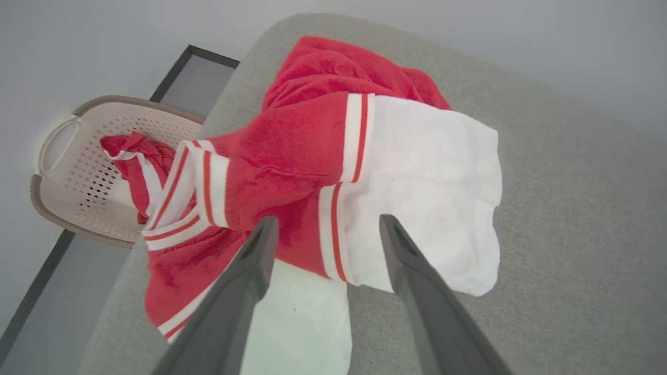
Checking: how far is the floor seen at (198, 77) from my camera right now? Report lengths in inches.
approximately 27.0 inches

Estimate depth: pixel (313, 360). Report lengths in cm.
approximately 16.1 centimetres

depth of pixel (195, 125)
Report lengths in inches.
approximately 19.0 inches

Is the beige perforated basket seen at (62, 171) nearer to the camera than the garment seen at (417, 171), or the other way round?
the garment

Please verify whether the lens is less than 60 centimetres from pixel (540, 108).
yep

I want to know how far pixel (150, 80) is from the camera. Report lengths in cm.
approximately 59.5 centimetres

